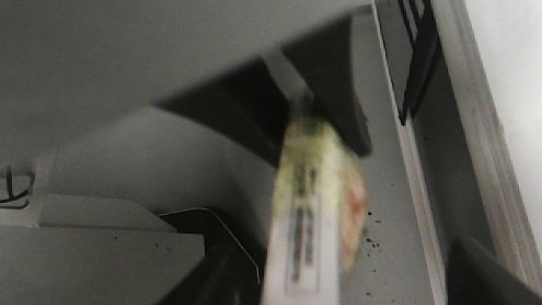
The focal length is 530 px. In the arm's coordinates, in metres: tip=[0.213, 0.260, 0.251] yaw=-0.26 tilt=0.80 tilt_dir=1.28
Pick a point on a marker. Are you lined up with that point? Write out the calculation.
Marker: at (303, 300)
Spot straight below the gripper: (349, 280)
Offset right in the image ≈ -0.009 m
Offset up in the image ≈ -0.006 m
Image right, in the arm's axes = (cos(yaw), sin(yaw)) = (cos(-0.26), sin(-0.26)) = (0.966, -0.257)
Image up, in the arm's axes = (-sin(yaw), cos(yaw)) = (0.257, 0.966)
Move = offset right × image right + offset up × image up = -0.009 × (0.966, -0.257) + (-0.006) × (0.257, 0.966) = (-0.010, -0.003) m
New position = tip + move = (0.213, 0.260) + (-0.010, -0.003) = (0.203, 0.257) m
Distance to move = √((-0.010)² + (-0.003)²) = 0.010 m
Lined up (within 0.02 m)? 0.010 < 0.02, so yes
